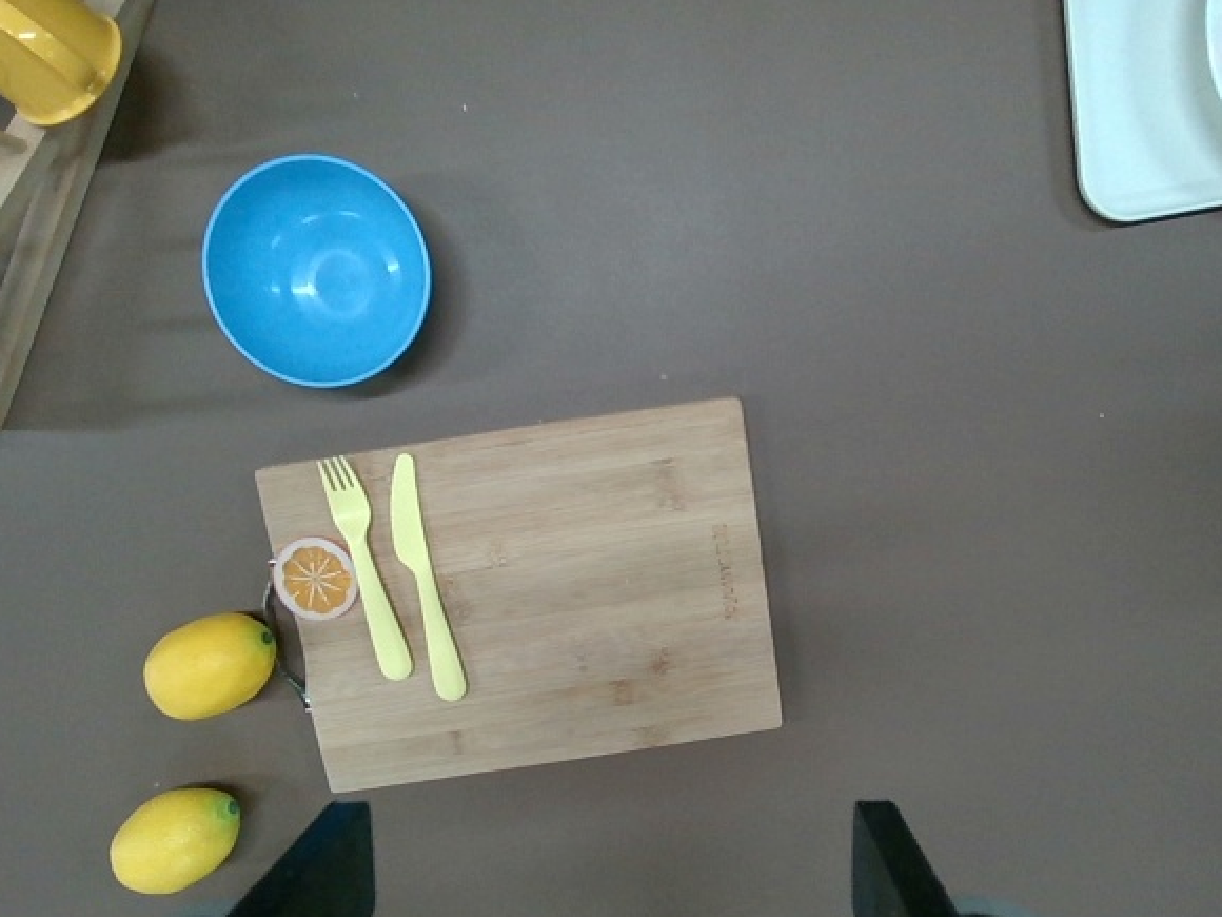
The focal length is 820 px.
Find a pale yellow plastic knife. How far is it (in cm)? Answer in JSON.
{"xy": [409, 528], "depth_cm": 54.9}
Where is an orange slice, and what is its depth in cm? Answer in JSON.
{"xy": [314, 570], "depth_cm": 55.1}
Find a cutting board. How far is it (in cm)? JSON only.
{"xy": [597, 549], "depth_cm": 55.8}
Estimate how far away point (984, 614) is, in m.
0.590
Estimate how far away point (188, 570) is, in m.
0.564
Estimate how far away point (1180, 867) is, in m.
0.629
